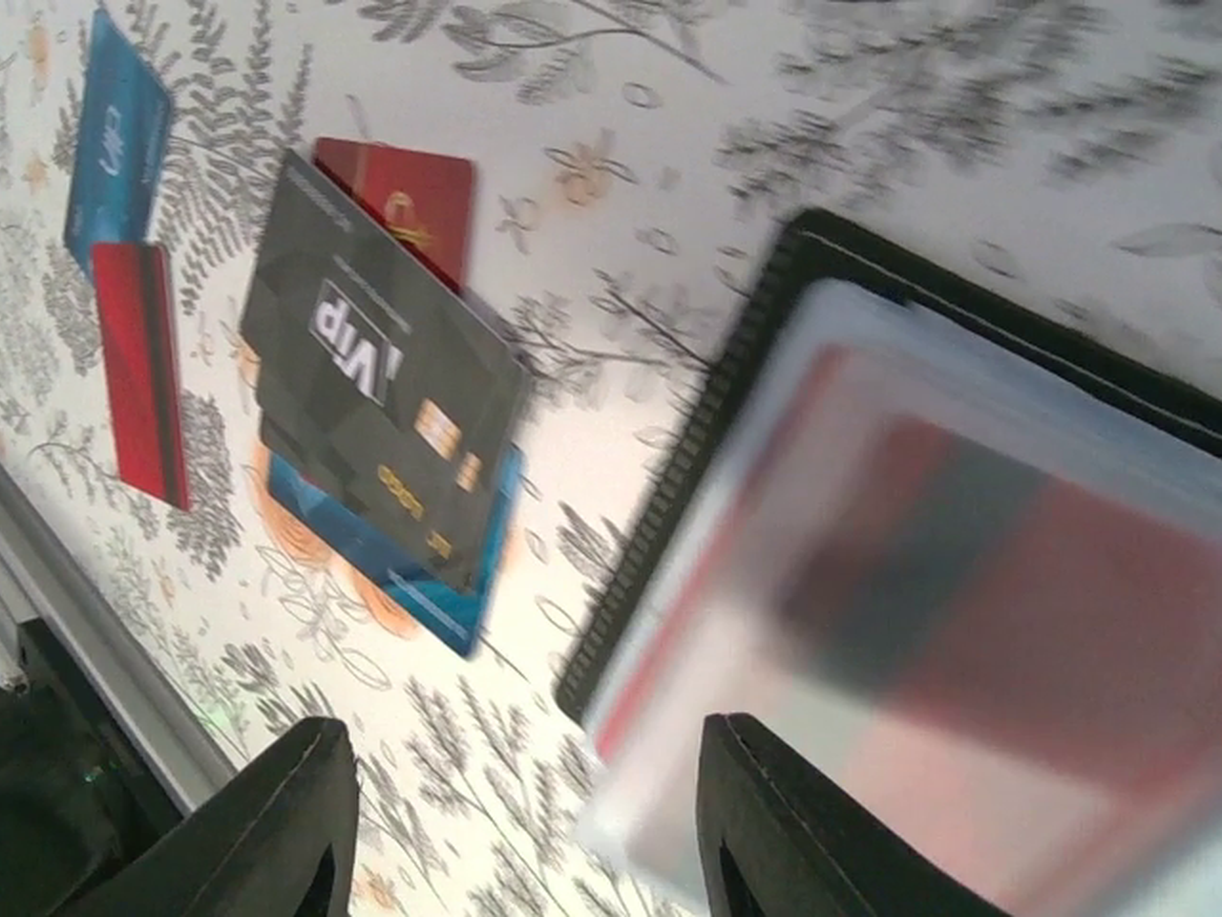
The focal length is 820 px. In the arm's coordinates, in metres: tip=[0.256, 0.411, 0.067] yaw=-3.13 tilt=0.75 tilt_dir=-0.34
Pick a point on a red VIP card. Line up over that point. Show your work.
Red VIP card: pixel (132, 266)
Spot straight below the gripper: (766, 616)
Gap right in the image ~ -0.218 m
Gap up in the image ~ 0.065 m
Image right, in the arm's axes = (cos(yaw), sin(yaw)) = (cos(-3.13), sin(-3.13)) = (-1.000, -0.012)
Image up, in the arm's axes = (-sin(yaw), cos(yaw)) = (0.012, -1.000)
Move = gap right * image right + gap up * image up = -0.218 * (-1.000, -0.012) + 0.065 * (0.012, -1.000) = (0.219, -0.062) m
Goal = tip + move = (0.256, 0.411) + (0.219, -0.062) = (0.475, 0.349) m
Length of the move = sqrt(0.219**2 + (-0.062)**2) = 0.228 m
Lined up before the move (within 0.02 m)? 0.228 >= 0.02, so no
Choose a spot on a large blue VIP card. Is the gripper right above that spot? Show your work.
Large blue VIP card: pixel (126, 113)
Spot straight below the gripper: (766, 616)
Gap right in the image ~ -0.209 m
Gap up in the image ~ 0.109 m
Image right, in the arm's axes = (cos(yaw), sin(yaw)) = (cos(-3.13), sin(-3.13)) = (-1.000, -0.012)
Image up, in the arm's axes = (-sin(yaw), cos(yaw)) = (0.012, -1.000)
Move = gap right * image right + gap up * image up = -0.209 * (-1.000, -0.012) + 0.109 * (0.012, -1.000) = (0.210, -0.106) m
Goal = tip + move = (0.256, 0.411) + (0.210, -0.106) = (0.466, 0.305) m
Length of the move = sqrt(0.210**2 + (-0.106)**2) = 0.235 m
Lined up (within 0.02 m)? 0.235 >= 0.02, so no
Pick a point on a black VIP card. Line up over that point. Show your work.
Black VIP card: pixel (390, 371)
Spot straight below the gripper: (766, 616)
Gap right in the image ~ -0.089 m
Gap up in the image ~ 0.037 m
Image right, in the arm's axes = (cos(yaw), sin(yaw)) = (cos(-3.13), sin(-3.13)) = (-1.000, -0.012)
Image up, in the arm's axes = (-sin(yaw), cos(yaw)) = (0.012, -1.000)
Move = gap right * image right + gap up * image up = -0.089 * (-1.000, -0.012) + 0.037 * (0.012, -1.000) = (0.089, -0.036) m
Goal = tip + move = (0.256, 0.411) + (0.089, -0.036) = (0.345, 0.375) m
Length of the move = sqrt(0.089**2 + (-0.036)**2) = 0.096 m
Lined up before the move (within 0.02 m)? 0.096 >= 0.02, so no
